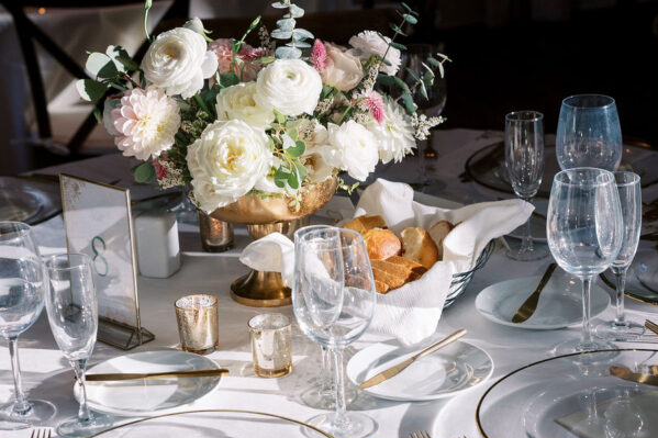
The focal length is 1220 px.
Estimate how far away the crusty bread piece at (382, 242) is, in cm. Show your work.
Opposite edges: (364, 242), (401, 243)
Actual size across the line of sight ≈ 4.2 cm
Apparent size = √((401 - 364)² + (243 - 242)²) = 37 px
Depth = focal length · actual size / apparent size = 1220 · 4.2 / 37 = 138.5 cm
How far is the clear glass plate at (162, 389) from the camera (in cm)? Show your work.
Opposite edges: (86, 390), (221, 374)
Actual size across the line of sight ≈ 14.3 cm
Apparent size = √((221 - 86)² + (390 - 374)²) = 136 px
Depth = focal length · actual size / apparent size = 1220 · 14.3 / 136 = 128.3 cm
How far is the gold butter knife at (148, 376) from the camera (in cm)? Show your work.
Opposite edges: (85, 379), (229, 373)
Actual size across the line of sight ≈ 15.3 cm
Apparent size = √((229 - 85)² + (379 - 373)²) = 144 px
Depth = focal length · actual size / apparent size = 1220 · 15.3 / 144 = 129.6 cm
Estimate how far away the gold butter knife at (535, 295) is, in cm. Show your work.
Opposite edges: (556, 265), (514, 323)
Actual size across the line of sight ≈ 8.4 cm
Apparent size = √((556 - 514)² + (323 - 265)²) = 72 px
Depth = focal length · actual size / apparent size = 1220 · 8.4 / 72 = 142.3 cm
